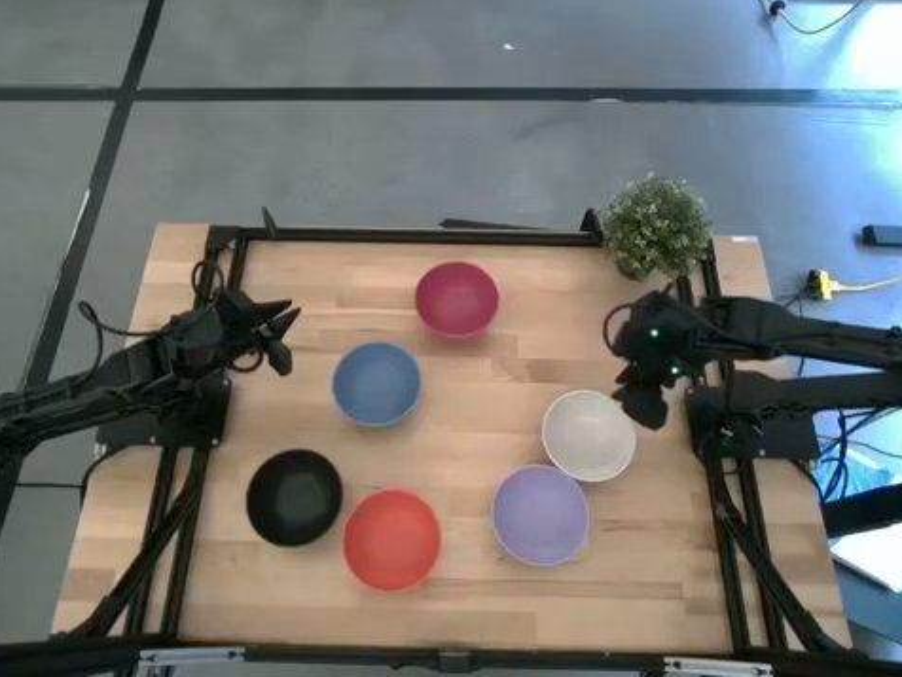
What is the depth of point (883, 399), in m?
0.778
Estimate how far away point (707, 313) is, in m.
0.784
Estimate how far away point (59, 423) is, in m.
0.878
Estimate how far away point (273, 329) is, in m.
0.931
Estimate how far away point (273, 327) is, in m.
0.927
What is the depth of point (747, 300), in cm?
75.8
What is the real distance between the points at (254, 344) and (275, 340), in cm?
4.5
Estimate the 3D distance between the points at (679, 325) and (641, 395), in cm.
12.0
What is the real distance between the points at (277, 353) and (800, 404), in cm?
76.2
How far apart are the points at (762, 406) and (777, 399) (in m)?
0.023
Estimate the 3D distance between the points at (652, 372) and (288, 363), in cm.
53.9
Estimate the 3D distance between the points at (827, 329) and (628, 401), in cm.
25.9
